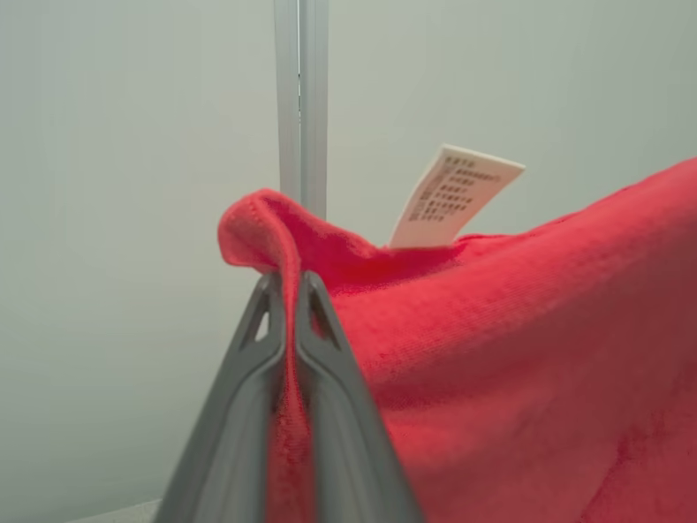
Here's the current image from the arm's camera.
How far are the slim metal post @ 301,82 and point 648,36 from each other?
(A) 24.6 inches
(B) 52.4 inches
A
Estimate the distance between the camera and the slim metal post @ 301,82.
(A) 10.3 inches
(B) 22.1 inches
(C) 4.8 inches
B
how much deeper in the frame is point 528,64 than point 41,405
(A) 33.9 inches
(B) 7.1 inches
(C) 12.0 inches
(D) 20.2 inches
B
Distance from point 41,405 to point 208,232?
(A) 26.6 inches
(B) 13.1 inches
(C) 53.8 inches
B
distance from camera to point 1,172?
(A) 9.6 inches
(B) 30.2 inches
(C) 17.0 inches
C
whats closer to the camera point 648,36 or point 330,213
(A) point 330,213
(B) point 648,36
A
Estimate the true distance between point 330,213 and point 528,64.
(A) 26.8 inches
(B) 83.5 inches
(C) 47.3 inches
(D) 15.1 inches
D
